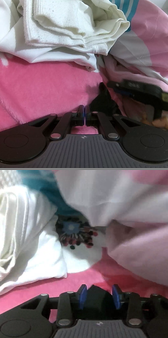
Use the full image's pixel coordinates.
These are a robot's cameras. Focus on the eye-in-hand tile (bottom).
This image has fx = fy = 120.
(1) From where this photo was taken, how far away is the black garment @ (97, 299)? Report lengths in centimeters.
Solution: 15.5 centimeters.
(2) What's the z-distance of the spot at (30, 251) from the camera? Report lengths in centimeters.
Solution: 18.0 centimeters.
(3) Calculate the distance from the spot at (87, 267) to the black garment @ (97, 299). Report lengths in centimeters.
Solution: 7.2 centimeters.
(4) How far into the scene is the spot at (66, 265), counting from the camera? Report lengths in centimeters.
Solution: 21.9 centimeters.
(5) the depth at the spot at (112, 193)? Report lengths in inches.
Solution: 3.9 inches.
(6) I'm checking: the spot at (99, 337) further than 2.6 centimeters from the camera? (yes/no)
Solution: Yes.
